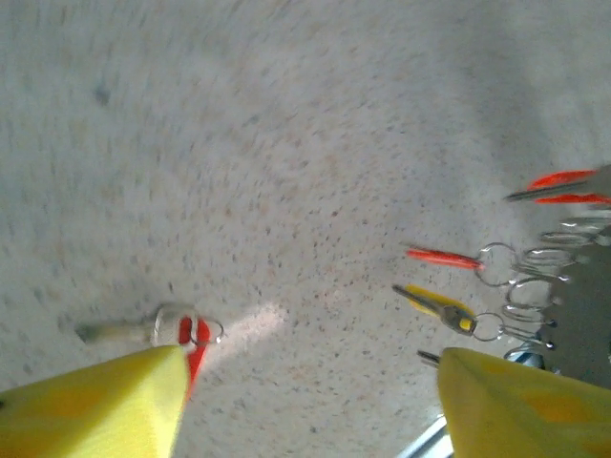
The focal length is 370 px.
<question>Checking: how far is the spot at pixel (516, 307) from my camera right now, in mm? Leave out the unit.</question>
<answer>337</answer>
<question>Please report the distance between the lens and the spot at pixel (243, 166). (Unit: mm) Leave out the unit.</question>
<answer>198</answer>
<question>Say how far the spot at pixel (518, 385) is from the spot at pixel (351, 389). (Unit: mm) Leave out the unit.</question>
<answer>195</answer>
